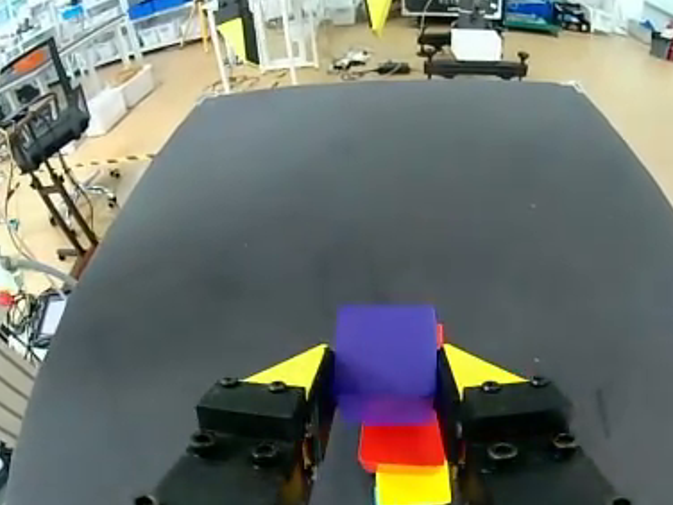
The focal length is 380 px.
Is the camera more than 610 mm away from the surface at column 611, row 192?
no
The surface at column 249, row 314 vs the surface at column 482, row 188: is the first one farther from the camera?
no
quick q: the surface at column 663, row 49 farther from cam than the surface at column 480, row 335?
yes
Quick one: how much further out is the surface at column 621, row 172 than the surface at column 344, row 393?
257 mm
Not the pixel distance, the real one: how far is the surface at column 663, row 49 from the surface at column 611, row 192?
4363 mm
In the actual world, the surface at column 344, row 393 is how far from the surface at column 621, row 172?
448 mm
